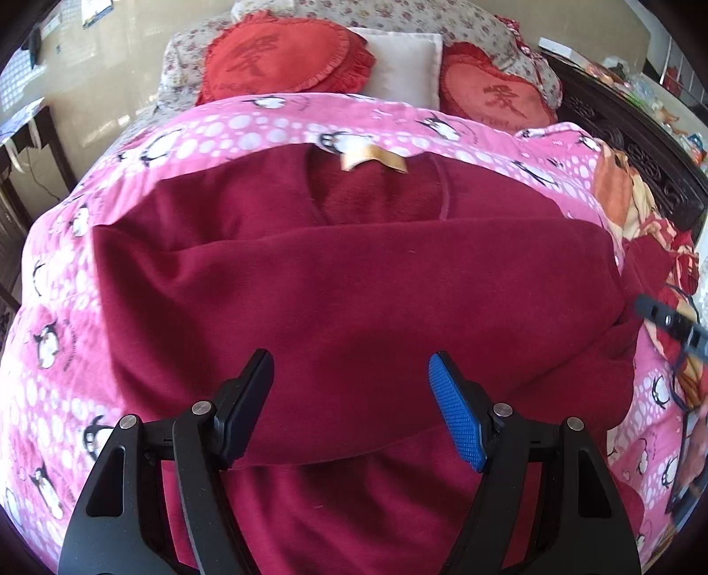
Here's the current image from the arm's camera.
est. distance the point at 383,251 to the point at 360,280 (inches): 0.8
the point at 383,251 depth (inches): 6.1
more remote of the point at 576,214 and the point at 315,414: point at 576,214
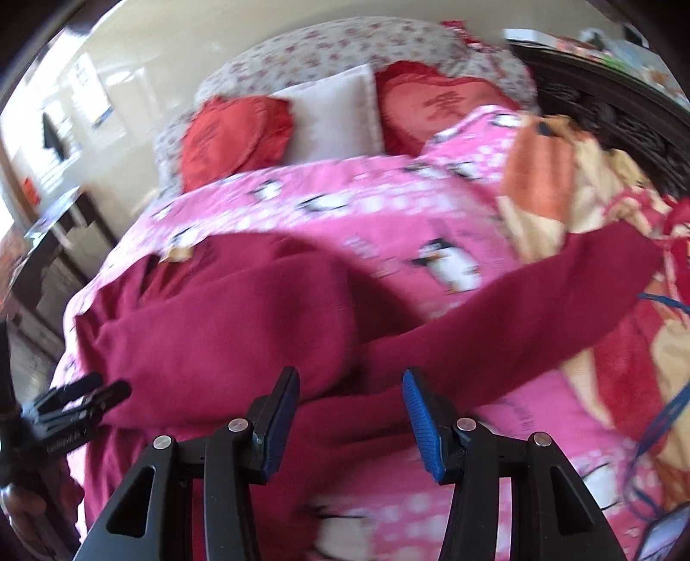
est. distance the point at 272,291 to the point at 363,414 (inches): 3.9
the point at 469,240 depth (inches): 7.4
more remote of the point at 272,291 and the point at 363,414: point at 272,291
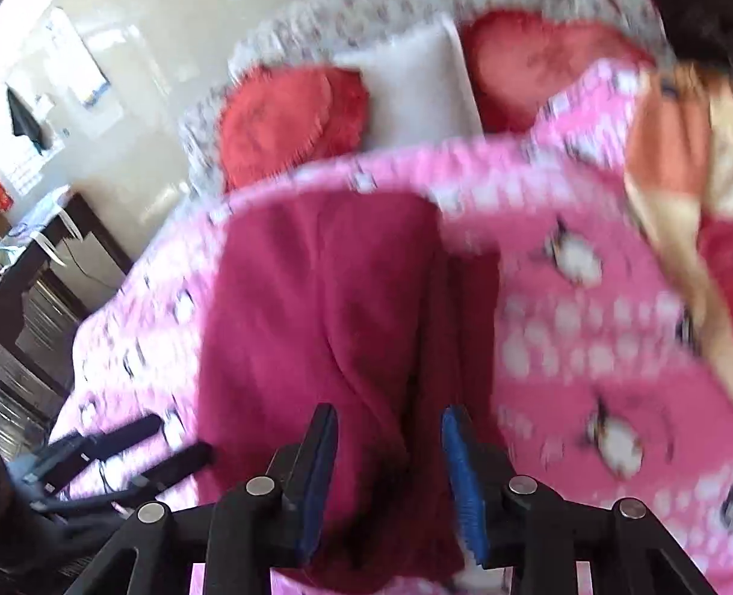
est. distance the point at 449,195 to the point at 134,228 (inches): 70.7
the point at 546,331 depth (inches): 8.6
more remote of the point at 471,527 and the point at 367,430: point at 367,430
